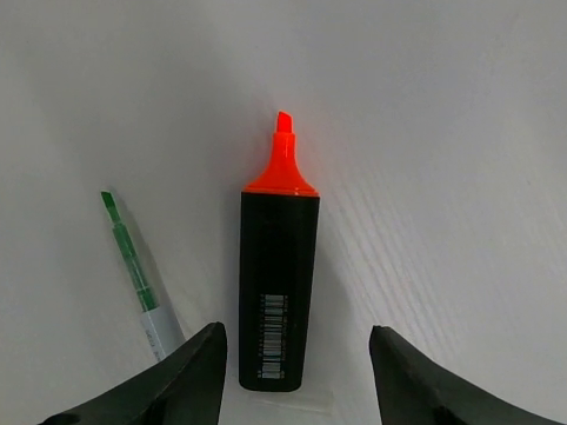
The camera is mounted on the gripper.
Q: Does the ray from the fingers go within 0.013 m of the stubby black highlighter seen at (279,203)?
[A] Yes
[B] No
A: B
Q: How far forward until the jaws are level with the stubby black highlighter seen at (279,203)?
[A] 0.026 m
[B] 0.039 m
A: B
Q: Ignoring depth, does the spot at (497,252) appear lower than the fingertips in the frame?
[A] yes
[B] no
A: B
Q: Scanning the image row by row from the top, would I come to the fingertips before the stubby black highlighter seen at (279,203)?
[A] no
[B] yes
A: A
